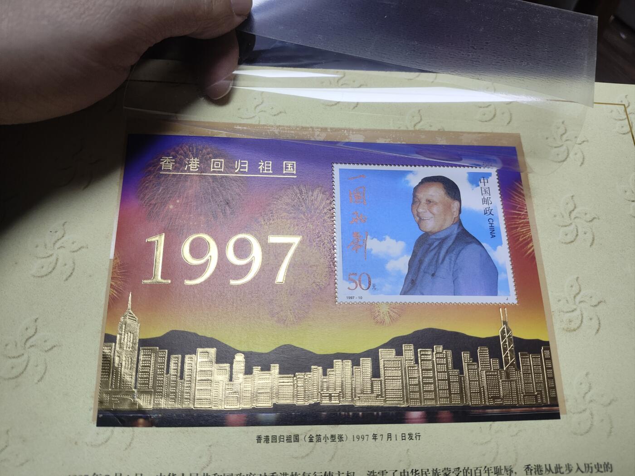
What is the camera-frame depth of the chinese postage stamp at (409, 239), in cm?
15.8
